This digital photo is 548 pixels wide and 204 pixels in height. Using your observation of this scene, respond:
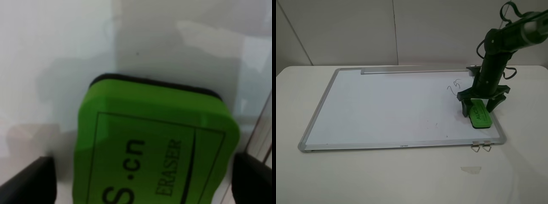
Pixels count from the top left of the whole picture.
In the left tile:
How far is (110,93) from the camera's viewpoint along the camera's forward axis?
8.5 cm

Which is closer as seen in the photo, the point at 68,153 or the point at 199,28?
the point at 199,28

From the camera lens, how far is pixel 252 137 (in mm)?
111

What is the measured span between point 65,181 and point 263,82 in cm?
10.0

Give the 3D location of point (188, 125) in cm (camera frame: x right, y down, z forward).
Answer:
(1.8, 0.8, 8.7)

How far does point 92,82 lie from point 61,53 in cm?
1.6

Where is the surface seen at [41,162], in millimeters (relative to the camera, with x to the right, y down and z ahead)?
(-40, 25, 109)

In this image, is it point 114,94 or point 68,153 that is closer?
point 114,94

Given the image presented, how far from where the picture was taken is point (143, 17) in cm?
8.9

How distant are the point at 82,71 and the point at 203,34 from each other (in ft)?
0.155

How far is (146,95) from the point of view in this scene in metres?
0.087

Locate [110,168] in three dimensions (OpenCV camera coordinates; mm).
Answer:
(-9, 24, 96)

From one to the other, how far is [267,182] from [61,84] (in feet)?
0.277

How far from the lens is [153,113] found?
0.085 meters

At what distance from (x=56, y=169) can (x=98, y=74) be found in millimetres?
54

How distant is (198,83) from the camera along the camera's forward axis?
3.92 inches

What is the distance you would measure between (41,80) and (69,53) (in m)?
0.017

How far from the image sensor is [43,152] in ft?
0.398

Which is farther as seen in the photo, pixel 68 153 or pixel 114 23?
pixel 68 153

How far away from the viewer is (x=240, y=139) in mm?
111

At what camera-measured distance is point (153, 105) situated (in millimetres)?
85
